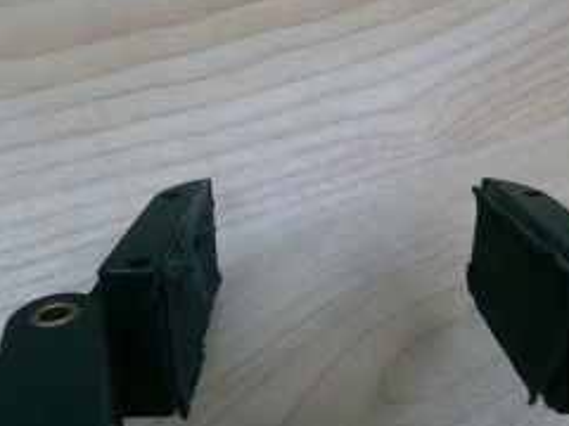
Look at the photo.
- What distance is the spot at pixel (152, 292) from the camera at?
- I'd estimate 71 mm.
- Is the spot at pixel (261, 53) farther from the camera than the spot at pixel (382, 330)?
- yes
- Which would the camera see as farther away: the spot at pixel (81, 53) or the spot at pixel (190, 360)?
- The spot at pixel (81, 53) lies farther out.
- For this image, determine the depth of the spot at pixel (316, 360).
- Depth: 106 mm.
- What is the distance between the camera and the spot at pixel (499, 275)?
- The depth is 90 mm.
